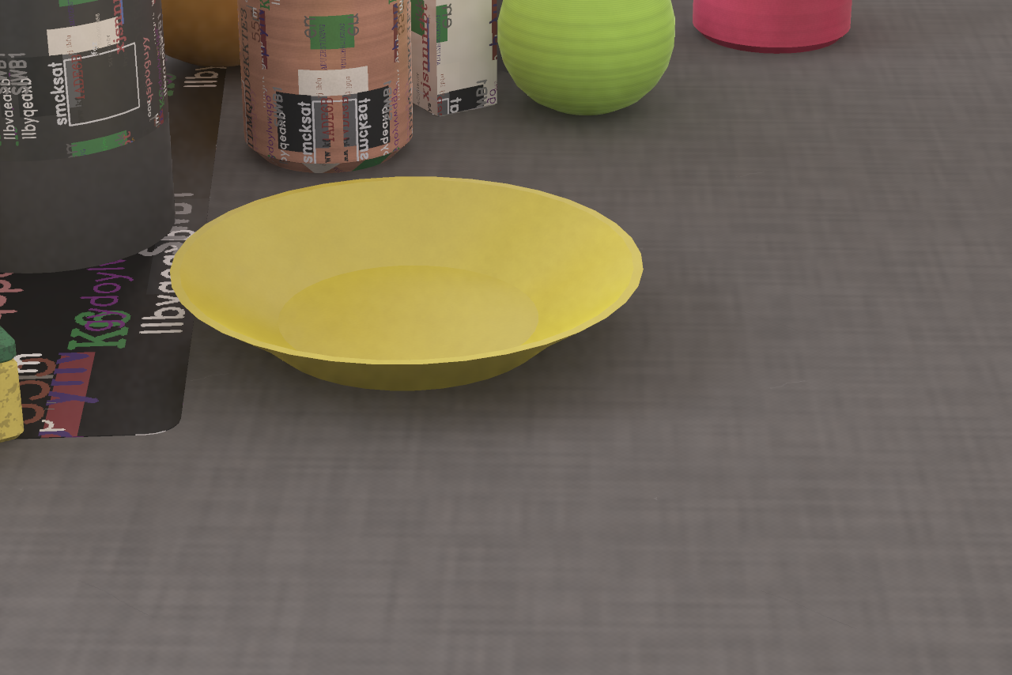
(1) camera to the plate seen at (406, 277) distance pls
(Unit: millimetres) Return JSON.
Solution: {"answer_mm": 753}
(2) Is pixel (556, 292) more distant from the camera than 1700 mm? Return JSON.
Solution: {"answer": false}
(3) Depth check: which is nearer the camera, pixel (431, 137) or pixel (679, 18)? Return JSON.
Solution: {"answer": "pixel (431, 137)"}
(4) How far back from the lens is pixel (877, 396)? (Unit: millimetres) Return JSON.
Solution: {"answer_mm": 683}
(5) How far back from the lens is pixel (718, 287)? (Unit: millimetres) Return JSON.
Solution: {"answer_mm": 755}
(6) Pixel (414, 448) is less than 800 mm from camera, true? Return JSON.
Solution: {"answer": true}
(7) How far are pixel (414, 448) and the plate seen at (406, 277) from each other? (Unit: millimetres) Return JSON.
Solution: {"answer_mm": 112}
